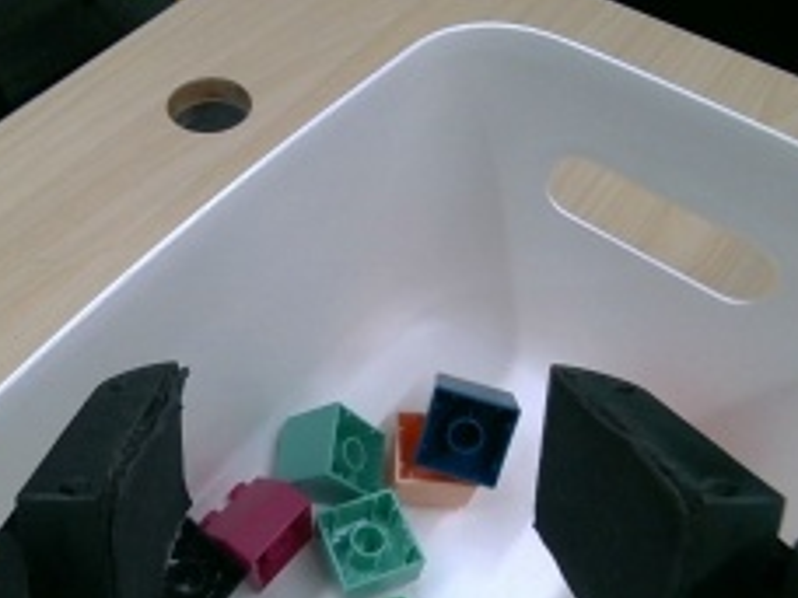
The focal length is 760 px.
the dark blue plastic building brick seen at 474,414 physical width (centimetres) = 3.1
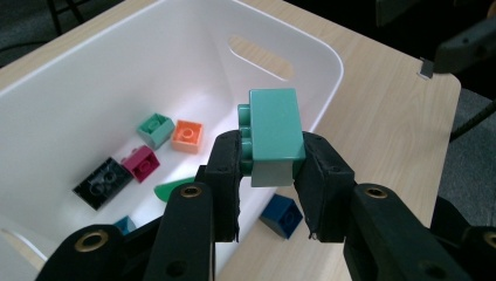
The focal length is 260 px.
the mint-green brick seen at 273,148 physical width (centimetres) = 2.0
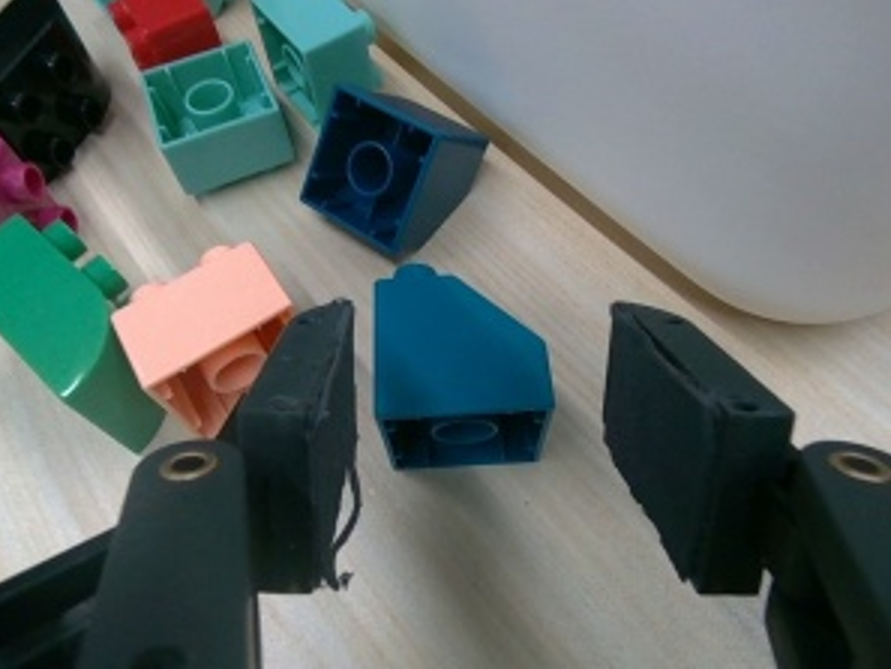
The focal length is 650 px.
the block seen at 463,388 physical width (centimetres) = 2.5
